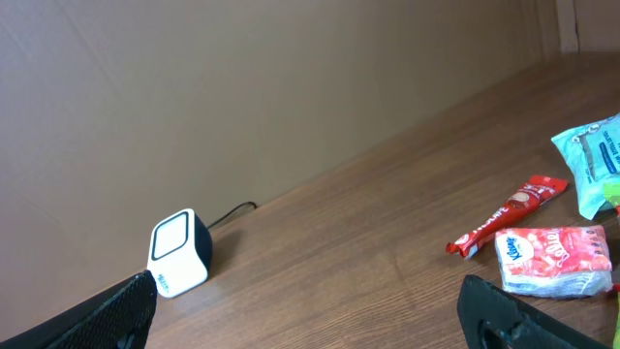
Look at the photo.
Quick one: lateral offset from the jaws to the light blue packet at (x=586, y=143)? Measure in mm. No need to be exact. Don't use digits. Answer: right two hundred ninety-one millimetres
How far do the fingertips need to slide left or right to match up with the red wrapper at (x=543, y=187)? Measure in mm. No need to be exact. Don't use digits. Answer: right two hundred fifty-one millimetres
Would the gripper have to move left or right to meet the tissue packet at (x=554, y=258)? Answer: right
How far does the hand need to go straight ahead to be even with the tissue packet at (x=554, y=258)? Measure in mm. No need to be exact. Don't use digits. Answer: one hundred twenty millimetres
